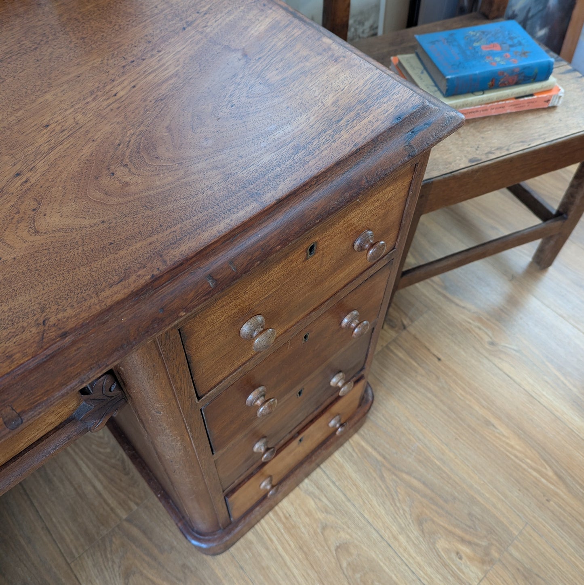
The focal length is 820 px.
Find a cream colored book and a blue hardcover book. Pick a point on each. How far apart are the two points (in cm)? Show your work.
Cream colored book: pixel (465, 99), depth ≈ 115.0 cm
Blue hardcover book: pixel (483, 58), depth ≈ 116.9 cm
Offset in the image plane ≈ 7.0 cm
Depth offset = 116.9 - 115.0 = 1.9 cm
Total distance = √(offset in the image plane² + depth offset²) = √(7.0² + 1.9²) = 7.3 cm
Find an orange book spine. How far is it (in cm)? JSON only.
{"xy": [517, 104], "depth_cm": 117.2}
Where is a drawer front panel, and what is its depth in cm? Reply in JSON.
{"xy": [291, 284], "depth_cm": 83.2}
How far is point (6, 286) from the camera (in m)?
0.72
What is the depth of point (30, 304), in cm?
71.1
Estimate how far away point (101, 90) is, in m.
0.82
